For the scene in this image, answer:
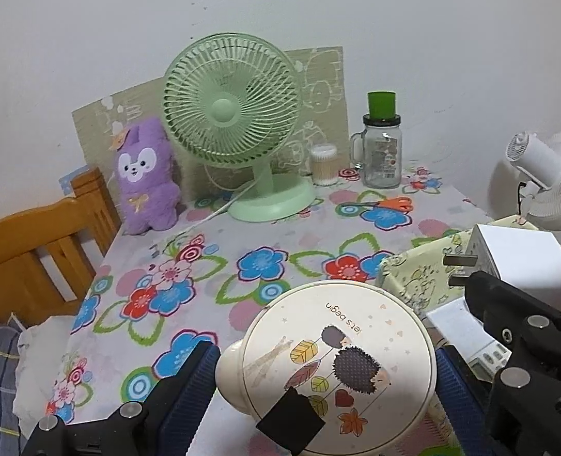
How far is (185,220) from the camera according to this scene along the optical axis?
62.5 cm

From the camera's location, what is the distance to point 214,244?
527mm

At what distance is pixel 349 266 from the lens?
1.359ft

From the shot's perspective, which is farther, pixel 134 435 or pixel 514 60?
pixel 514 60

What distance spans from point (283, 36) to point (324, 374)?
0.637 meters

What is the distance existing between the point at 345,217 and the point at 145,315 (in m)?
0.350

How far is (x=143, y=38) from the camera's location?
521mm

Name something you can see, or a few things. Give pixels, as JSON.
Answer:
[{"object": "round cream mirror", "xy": [339, 364]}]

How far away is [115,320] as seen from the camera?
1.324 ft

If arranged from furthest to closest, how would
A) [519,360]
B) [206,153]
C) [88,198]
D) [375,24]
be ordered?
[88,198]
[375,24]
[206,153]
[519,360]

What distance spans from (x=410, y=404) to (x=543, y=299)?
7.1 cm

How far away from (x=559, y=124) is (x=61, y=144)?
4.568 feet

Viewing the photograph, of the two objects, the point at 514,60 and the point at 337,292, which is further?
the point at 514,60

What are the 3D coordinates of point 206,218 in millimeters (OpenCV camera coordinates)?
(-144, -20, 611)

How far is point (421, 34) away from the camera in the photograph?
1.876ft

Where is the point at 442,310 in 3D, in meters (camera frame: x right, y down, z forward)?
(0.172, 0.086, 0.300)

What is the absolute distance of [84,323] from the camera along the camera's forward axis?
16.11 inches

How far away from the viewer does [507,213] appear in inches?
33.10
